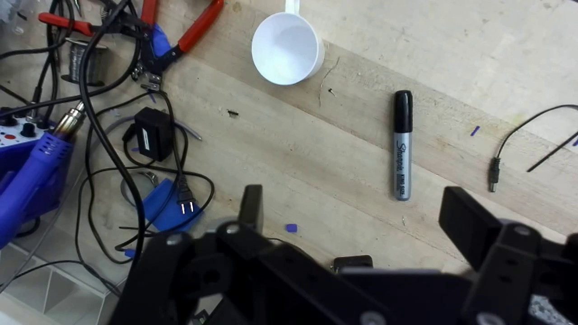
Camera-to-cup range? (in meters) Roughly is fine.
0.35 m
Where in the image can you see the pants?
The camera can't see the pants from here.
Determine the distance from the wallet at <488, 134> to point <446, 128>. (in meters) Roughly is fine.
This photo doesn't show any wallet.
